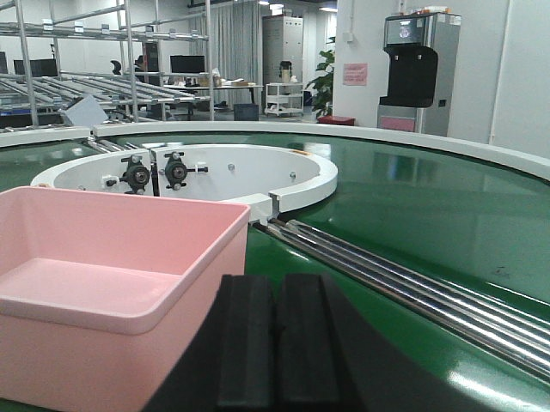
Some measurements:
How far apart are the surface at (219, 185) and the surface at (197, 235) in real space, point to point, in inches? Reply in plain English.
Measured point to point, the surface at (219, 185) and the surface at (197, 235) are 27.2 in apart.
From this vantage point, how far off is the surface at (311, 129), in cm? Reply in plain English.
The z-distance from the camera to the surface at (311, 129) is 164.7 cm.
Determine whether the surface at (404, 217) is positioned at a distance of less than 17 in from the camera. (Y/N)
N
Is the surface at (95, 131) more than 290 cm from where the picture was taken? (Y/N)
N
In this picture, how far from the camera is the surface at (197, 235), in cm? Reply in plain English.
The z-distance from the camera to the surface at (197, 235) is 51.7 cm.
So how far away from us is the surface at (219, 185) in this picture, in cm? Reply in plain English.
Looking through the camera, the surface at (219, 185) is about 120.2 cm away.
